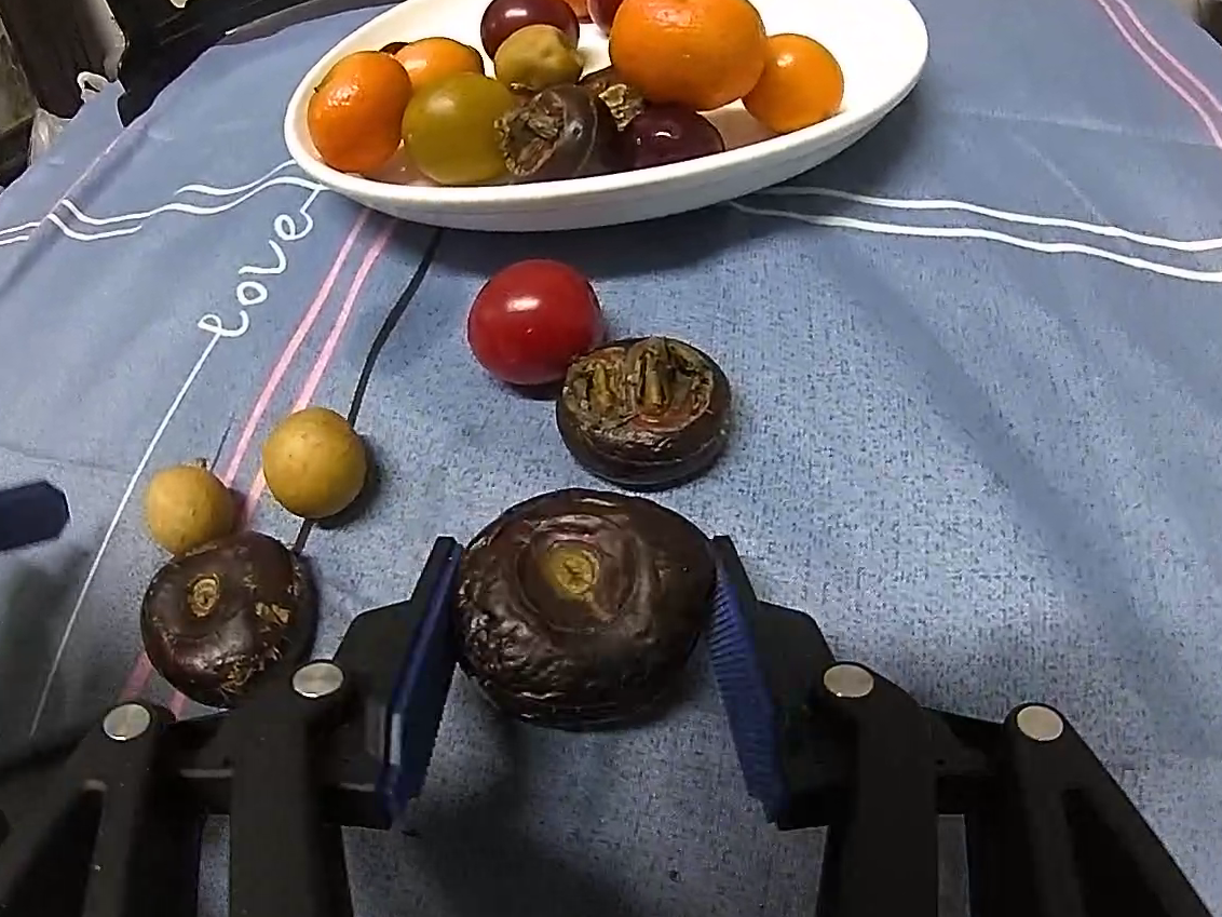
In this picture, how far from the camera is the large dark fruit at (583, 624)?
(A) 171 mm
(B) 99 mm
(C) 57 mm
B
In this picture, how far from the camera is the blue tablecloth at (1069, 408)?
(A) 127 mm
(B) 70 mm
A
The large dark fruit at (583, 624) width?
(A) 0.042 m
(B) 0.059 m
A
